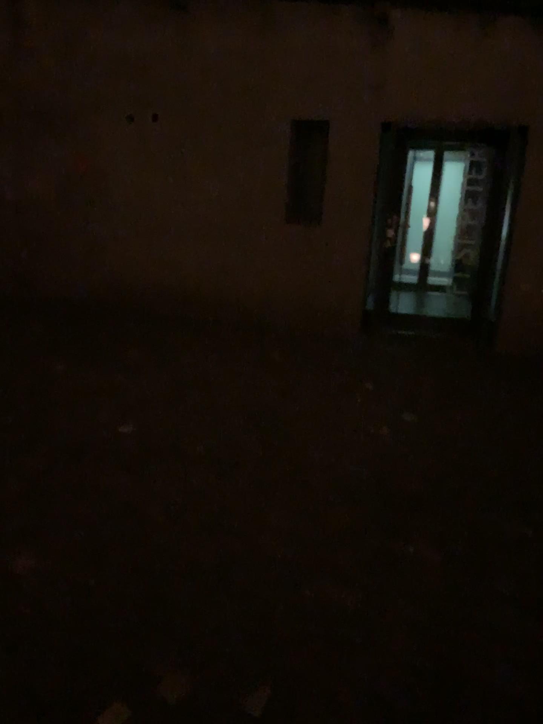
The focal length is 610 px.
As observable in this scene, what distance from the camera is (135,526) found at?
252 cm

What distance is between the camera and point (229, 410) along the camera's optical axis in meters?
3.76

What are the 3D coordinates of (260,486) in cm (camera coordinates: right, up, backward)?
(-5, -63, -288)

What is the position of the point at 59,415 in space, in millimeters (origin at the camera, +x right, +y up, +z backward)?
(-1227, -359, -3535)

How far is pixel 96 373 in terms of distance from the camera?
4.23 metres

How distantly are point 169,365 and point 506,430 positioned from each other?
7.68 ft

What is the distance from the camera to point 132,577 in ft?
7.24

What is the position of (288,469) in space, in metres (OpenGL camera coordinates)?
(0.09, -0.58, -3.06)

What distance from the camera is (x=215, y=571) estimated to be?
2.26 m

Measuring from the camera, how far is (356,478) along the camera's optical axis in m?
3.00

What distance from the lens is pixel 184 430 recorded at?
3.45m

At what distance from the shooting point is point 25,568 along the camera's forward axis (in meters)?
2.23

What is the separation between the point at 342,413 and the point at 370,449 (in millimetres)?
513

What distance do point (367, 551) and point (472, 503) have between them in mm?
675

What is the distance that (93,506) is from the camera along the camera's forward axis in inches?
104
